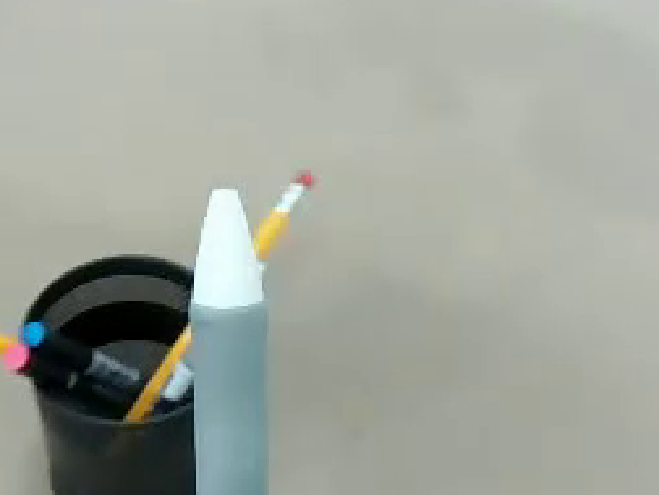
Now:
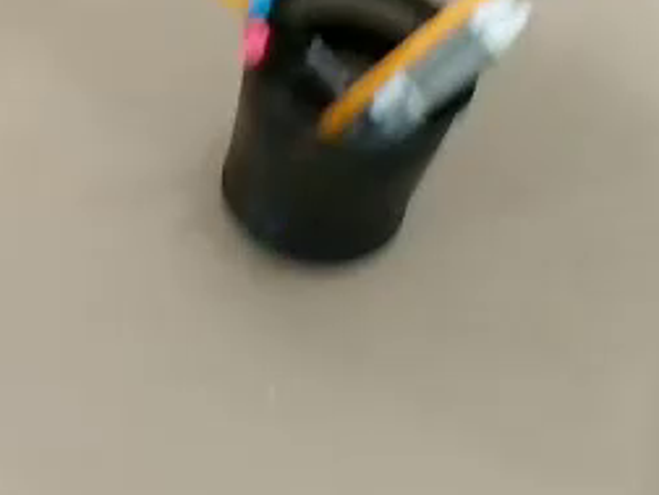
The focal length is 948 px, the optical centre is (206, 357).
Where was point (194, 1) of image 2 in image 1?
[19, 298]
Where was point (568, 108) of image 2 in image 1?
[387, 329]
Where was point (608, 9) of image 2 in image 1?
[418, 221]
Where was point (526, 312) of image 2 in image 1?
out of view
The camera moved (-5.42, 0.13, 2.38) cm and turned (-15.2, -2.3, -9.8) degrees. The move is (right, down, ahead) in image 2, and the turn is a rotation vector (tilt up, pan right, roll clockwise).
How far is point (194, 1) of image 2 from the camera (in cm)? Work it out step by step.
In image 1: (19, 298)
Lens distortion: too large to triangulate
Depth ≈ 43.2 cm
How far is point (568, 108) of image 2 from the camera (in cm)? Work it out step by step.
In image 1: (387, 329)
Lens distortion: too large to triangulate
Depth ≈ 42.9 cm
